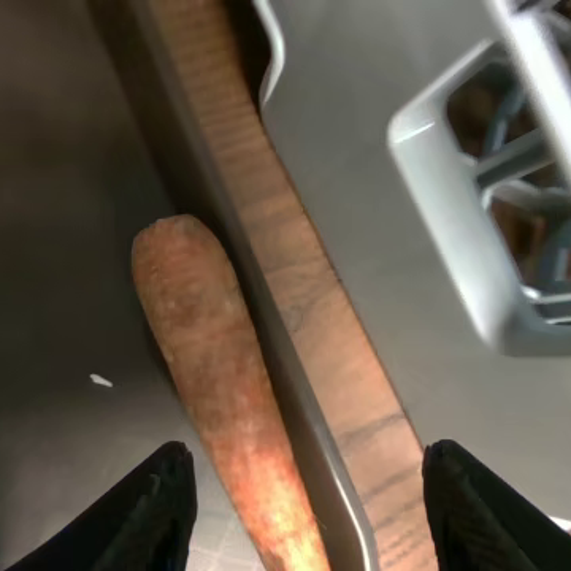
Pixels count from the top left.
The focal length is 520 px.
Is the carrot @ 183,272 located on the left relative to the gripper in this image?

Yes

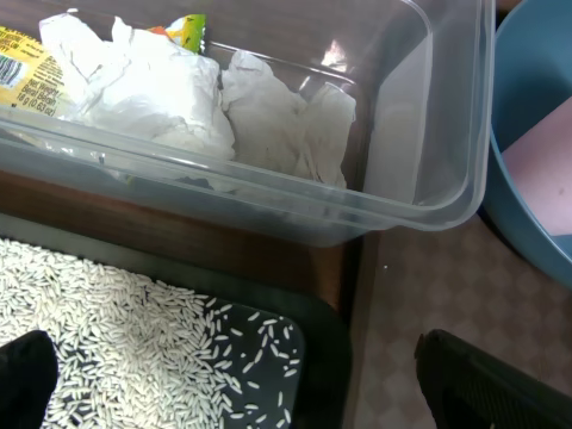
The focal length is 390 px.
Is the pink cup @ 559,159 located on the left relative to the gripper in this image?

No

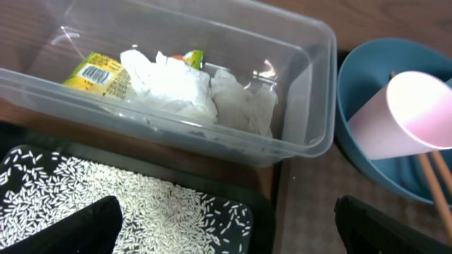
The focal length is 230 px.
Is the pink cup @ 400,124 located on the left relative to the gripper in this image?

No

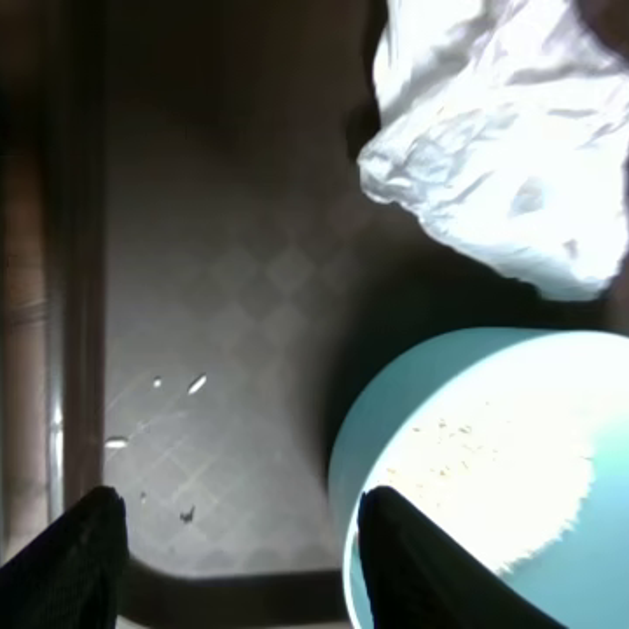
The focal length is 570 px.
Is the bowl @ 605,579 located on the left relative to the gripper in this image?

No

